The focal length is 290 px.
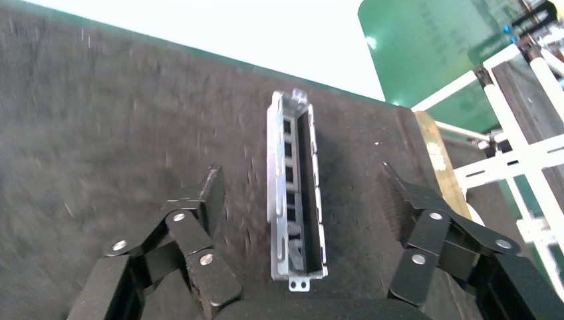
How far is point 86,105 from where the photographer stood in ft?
0.511

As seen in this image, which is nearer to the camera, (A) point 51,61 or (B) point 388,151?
(A) point 51,61

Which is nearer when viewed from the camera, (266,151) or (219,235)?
(219,235)

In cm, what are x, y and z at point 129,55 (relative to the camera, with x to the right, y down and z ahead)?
(-9.7, -6.8, 18.2)

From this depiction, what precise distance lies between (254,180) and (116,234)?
8.5 centimetres

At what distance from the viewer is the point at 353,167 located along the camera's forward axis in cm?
25.3

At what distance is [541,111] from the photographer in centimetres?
78.7

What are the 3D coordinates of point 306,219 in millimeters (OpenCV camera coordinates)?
(16, 37, 191)

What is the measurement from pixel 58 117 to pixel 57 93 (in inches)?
0.57

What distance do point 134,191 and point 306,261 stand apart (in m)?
0.108

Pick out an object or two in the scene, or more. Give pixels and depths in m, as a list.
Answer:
- felt (100, 120): 0.156 m

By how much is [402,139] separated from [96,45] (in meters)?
0.284

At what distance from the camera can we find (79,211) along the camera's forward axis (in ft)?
0.438

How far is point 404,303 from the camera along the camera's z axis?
0.232 ft

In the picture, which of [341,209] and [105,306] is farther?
[341,209]

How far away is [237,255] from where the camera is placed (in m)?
0.166

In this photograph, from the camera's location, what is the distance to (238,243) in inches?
6.64

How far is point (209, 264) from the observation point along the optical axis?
8.6 centimetres
